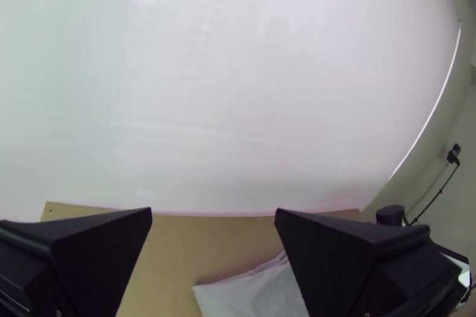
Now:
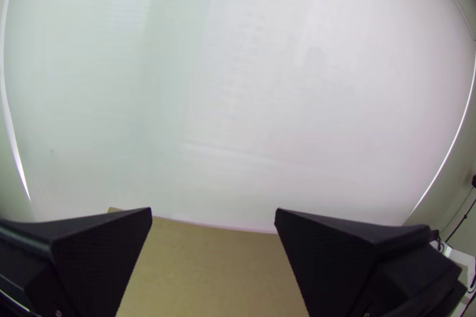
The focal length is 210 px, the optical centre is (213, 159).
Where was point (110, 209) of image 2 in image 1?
[49, 203]
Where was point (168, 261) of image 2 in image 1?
hidden
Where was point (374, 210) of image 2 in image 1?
[345, 185]
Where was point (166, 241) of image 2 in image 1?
hidden
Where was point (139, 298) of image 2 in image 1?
hidden
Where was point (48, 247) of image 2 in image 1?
on the gripper
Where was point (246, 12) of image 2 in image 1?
out of view
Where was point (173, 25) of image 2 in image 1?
out of view
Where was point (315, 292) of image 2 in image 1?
on the gripper
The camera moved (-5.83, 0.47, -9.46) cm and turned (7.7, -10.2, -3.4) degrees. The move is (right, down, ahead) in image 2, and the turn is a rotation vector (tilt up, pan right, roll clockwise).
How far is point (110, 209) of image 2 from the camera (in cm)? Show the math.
Match in image 1: (49, 203)
Lens distortion: too large to triangulate
Depth by eye ≈ 57.5 cm
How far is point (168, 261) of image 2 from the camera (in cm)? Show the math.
Match in image 1: hidden, so can't triangulate
Depth by eye ≈ 48.5 cm
